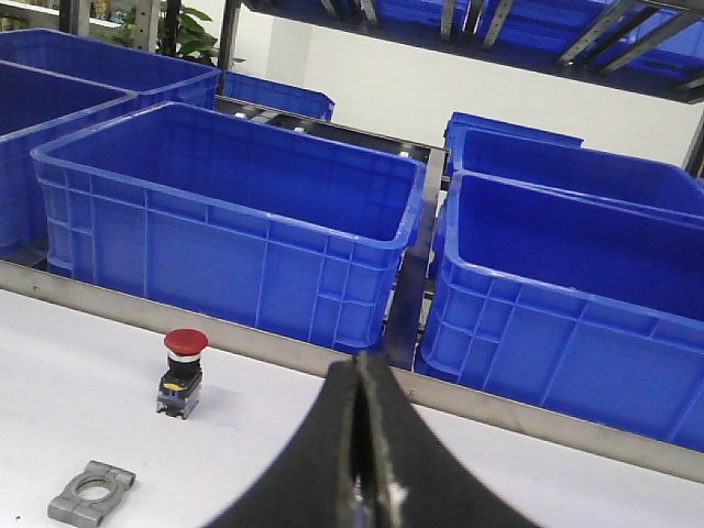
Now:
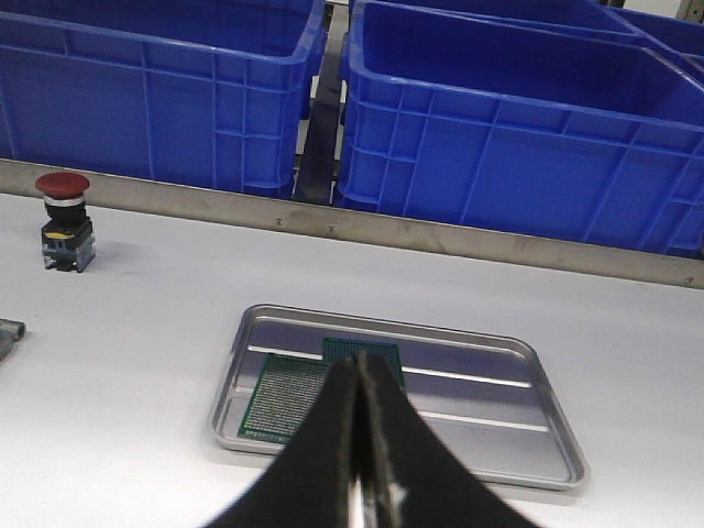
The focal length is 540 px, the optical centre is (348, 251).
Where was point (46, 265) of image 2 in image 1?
[158, 409]
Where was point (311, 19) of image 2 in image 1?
[413, 195]
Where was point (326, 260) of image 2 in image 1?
hidden
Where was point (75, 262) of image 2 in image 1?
[182, 410]
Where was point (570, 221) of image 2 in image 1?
[656, 419]
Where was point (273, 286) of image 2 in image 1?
hidden
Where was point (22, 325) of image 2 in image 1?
[133, 475]
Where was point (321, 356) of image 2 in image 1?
out of view
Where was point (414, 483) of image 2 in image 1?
on the gripper
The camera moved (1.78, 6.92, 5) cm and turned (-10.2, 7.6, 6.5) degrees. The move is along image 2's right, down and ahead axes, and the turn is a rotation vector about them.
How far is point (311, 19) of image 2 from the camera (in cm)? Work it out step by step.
Match in image 1: (413, 195)
Lens distortion: small
Without the rotation = (413, 195) rotated by (10.2, -7.6, -6.5) degrees = (330, 92)
Disparity in y = 92 − 19 = 73 px
Pixels from centre = 92 − 251 = -159 px
Depth = (focal length × move down − pixels from centre × move ahead) / disparity = (540 × 6.92 − (-159) × 5) / 73 = (3736.8 − (-795)) / 73 = 4531.8 / 73 = 62.1 cm
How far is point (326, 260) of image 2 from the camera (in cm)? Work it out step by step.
Match in image 1: hidden, so can't triangulate
Depth ≈ 54.8 cm
